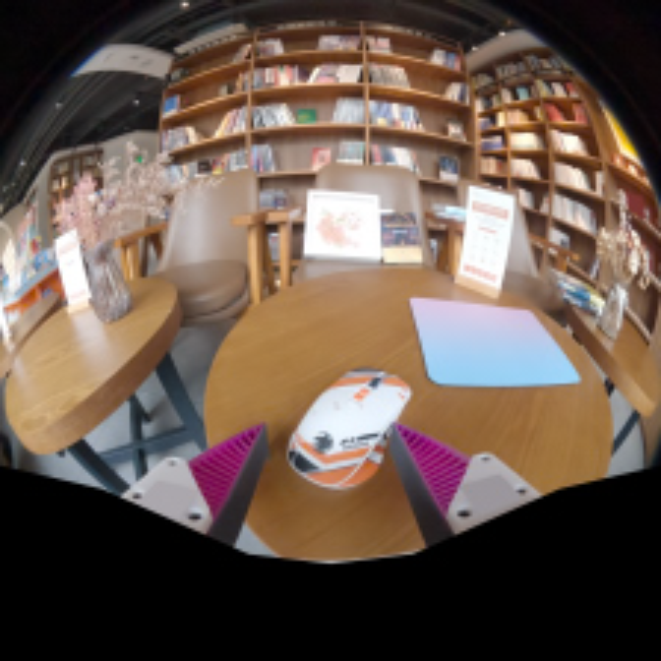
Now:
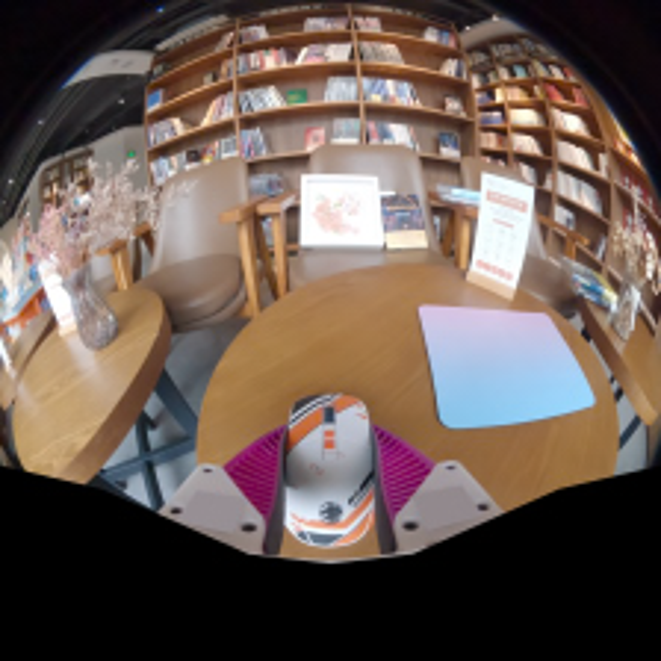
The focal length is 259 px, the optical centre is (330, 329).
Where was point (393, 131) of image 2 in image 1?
[396, 154]
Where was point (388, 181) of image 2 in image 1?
[387, 199]
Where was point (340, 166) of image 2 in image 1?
[344, 184]
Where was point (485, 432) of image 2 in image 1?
[471, 391]
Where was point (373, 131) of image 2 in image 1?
[376, 153]
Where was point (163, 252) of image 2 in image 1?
[171, 254]
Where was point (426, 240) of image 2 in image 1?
[421, 256]
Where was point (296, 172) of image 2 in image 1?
[302, 189]
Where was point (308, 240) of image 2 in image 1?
[311, 250]
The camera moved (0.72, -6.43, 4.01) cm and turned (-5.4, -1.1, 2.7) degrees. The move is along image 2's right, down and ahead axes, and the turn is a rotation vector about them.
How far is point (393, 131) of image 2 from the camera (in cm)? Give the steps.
Same point in image 1: (396, 154)
Lens distortion: too large to triangulate
Estimated depth ≈ 132.0 cm
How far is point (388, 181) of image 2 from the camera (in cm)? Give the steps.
Same point in image 1: (387, 199)
Lens distortion: too large to triangulate
Estimated depth ≈ 85.2 cm
